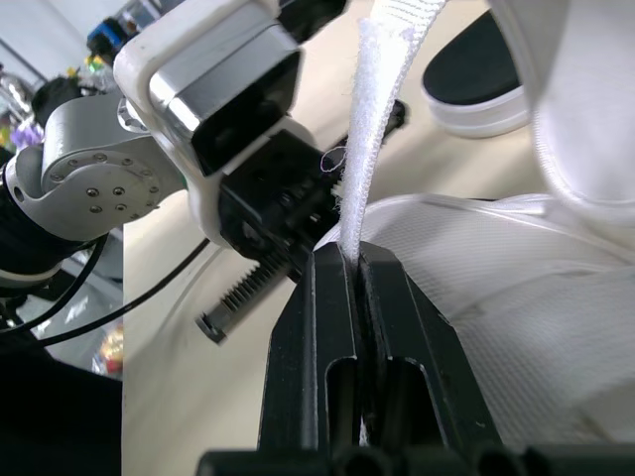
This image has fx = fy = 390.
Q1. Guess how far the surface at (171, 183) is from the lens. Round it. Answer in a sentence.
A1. The surface at (171, 183) appears at a camera distance of 21 cm.

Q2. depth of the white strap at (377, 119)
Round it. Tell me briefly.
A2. The white strap at (377, 119) sits 7 cm from the camera.

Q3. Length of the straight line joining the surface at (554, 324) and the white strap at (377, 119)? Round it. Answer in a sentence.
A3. The real-world distance between the surface at (554, 324) and the white strap at (377, 119) is approximately 5 cm.

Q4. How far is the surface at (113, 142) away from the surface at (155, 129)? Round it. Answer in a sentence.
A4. Between the surface at (113, 142) and the surface at (155, 129), the distance is 7 cm.

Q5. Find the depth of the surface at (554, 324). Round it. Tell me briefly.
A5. The depth at the surface at (554, 324) is 8 cm.

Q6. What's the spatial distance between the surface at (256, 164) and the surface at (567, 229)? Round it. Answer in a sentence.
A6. As the crow flies, the surface at (256, 164) to the surface at (567, 229) is 11 cm.

